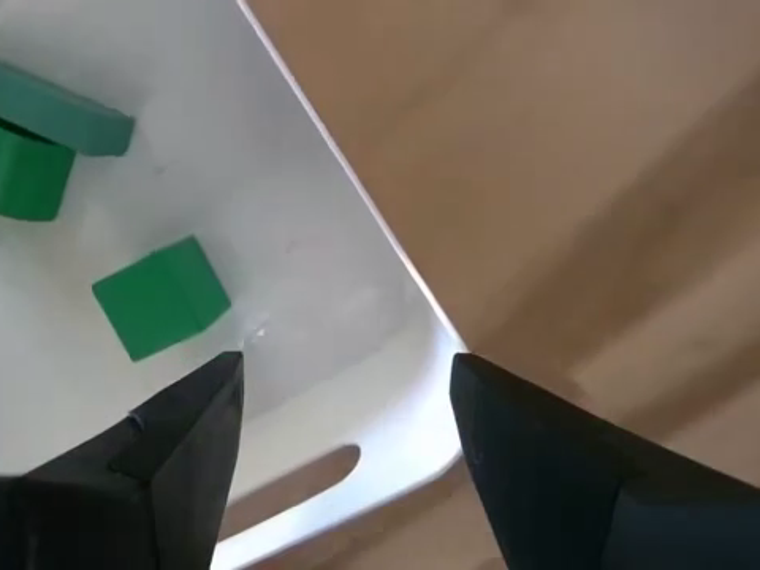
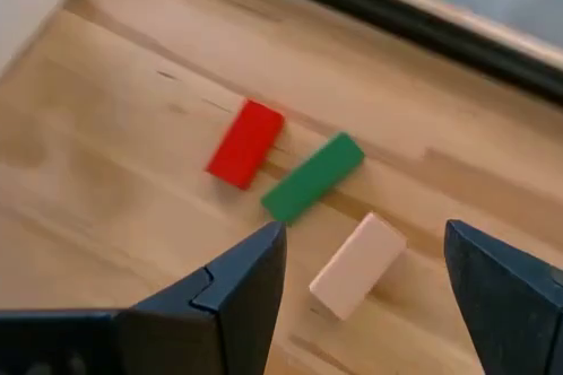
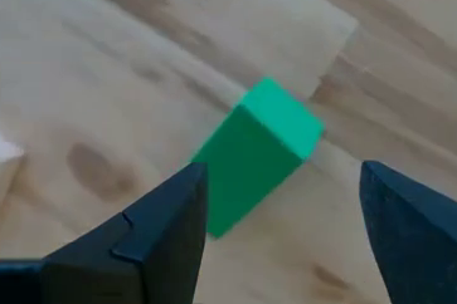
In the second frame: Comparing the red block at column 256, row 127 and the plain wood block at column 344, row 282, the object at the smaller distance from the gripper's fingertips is the plain wood block.
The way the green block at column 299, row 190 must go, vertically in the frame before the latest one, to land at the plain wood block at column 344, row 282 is down.
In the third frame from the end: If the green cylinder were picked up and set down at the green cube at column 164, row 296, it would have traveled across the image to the right.
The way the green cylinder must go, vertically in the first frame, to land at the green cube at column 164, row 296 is down.
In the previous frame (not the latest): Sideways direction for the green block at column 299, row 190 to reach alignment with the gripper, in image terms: right.
